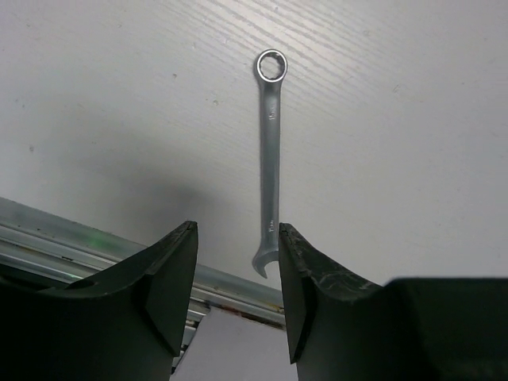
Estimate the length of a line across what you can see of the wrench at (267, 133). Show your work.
Real size ≈ 18.8 cm
Endpoints: (261, 274), (272, 49)
Size in the image = √((272 − 261)² + (274 − 49)²) = 225 px
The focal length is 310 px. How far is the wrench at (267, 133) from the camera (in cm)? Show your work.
Distance = focal length × real size / size in the image = 310 × 18.8 / 225 = 25.9 cm
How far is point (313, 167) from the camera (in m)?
0.260
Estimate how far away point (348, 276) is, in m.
0.083
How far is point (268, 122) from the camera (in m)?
0.242
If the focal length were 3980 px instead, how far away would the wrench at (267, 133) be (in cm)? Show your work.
Distance = focal length × real size / size in the image = 3980 × 18.8 / 225 = 332.6 cm
